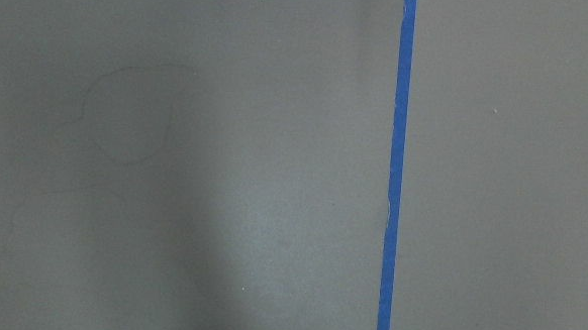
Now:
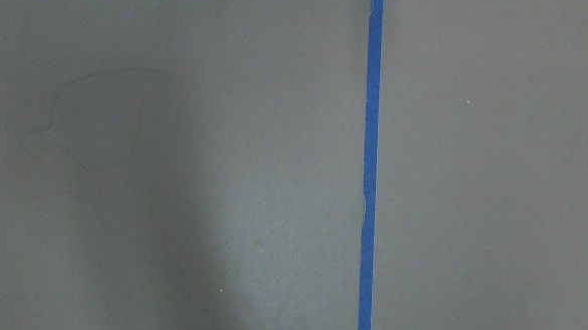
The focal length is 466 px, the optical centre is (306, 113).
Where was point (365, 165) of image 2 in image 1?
[390, 169]
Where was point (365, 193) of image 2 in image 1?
[389, 197]
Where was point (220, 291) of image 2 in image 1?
[242, 289]
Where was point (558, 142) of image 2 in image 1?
[582, 154]
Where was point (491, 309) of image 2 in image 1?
[509, 317]
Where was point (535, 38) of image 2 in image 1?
[564, 50]
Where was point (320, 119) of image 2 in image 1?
[348, 122]
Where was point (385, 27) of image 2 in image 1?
[416, 33]
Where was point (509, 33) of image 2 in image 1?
[539, 44]
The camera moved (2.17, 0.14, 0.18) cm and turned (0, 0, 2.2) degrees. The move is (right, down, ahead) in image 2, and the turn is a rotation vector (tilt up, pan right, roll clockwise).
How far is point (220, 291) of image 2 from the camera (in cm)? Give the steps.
Same point in image 1: (242, 289)
Lens distortion: small
Without the rotation = (242, 289) rotated by (0, 0, -2.2) degrees = (249, 291)
Parallax in x = 249 − 220 = 29 px
Pixels from centre = 249 − 306 = -57 px
Depth = (focal length × move right − pixels from centre × move ahead) ÷ parallax = (466 × 2.17 − (-57) × 0.18) ÷ 29 = (1011.22 − (-10.26)) ÷ 29 = 1021.48 ÷ 29 = 35.2 cm
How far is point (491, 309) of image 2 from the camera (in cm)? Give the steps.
Same point in image 1: (509, 317)
Lens distortion: small
Without the rotation = (509, 317) rotated by (0, 0, -2.2) degrees = (517, 309)
Parallax in x = 517 − 491 = 26 px
Pixels from centre = 517 − 306 = 211 px
Depth = (focal length × move right − pixels from centre × move ahead) ÷ parallax = (466 × 2.17 − 211 × 0.18) ÷ 26 = (1011.22 − 37.98) ÷ 26 = 973.24 ÷ 26 = 37.4 cm
